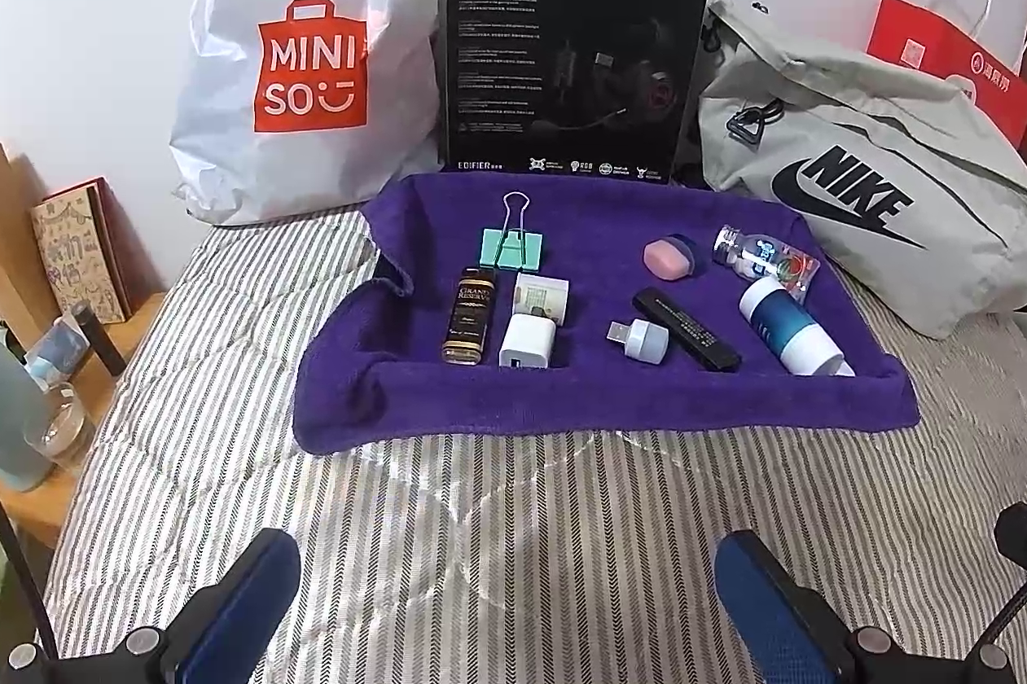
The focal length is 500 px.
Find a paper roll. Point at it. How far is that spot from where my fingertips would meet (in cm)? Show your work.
Where the fingertips would meet: pixel (507, 520), depth ≈ 13.1 cm
Paper roll: pixel (542, 295), depth ≈ 28.8 cm
Ahead = object depth - fingertip depth = 28.8 - 13.1 = 15.7 cm
Right of the fingertips ≈ 2.0 cm
Down from the fingertips ≈ -8.9 cm
Straight-line distance = sqrt(ahead^2 + right^2 + down^2) = sqrt(15.7^2 + 2.0^2 + (-8.9)^2) = 18.2 cm
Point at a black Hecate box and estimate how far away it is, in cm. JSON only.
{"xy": [568, 70], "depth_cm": 34.9}
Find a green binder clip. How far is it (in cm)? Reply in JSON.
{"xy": [511, 245], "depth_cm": 33.6}
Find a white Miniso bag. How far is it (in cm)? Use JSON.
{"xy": [308, 46], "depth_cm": 26.3}
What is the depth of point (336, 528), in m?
0.226
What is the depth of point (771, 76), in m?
0.316
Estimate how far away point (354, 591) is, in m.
0.207
